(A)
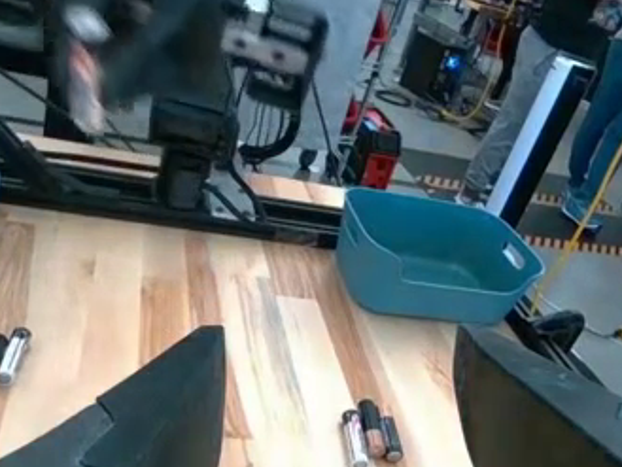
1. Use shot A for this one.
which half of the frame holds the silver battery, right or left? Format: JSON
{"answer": "left"}
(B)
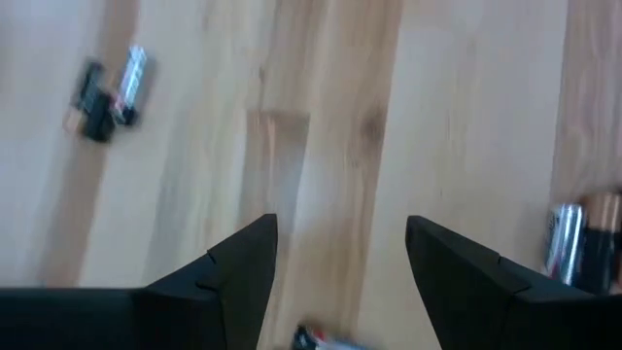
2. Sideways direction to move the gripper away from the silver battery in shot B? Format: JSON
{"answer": "left"}
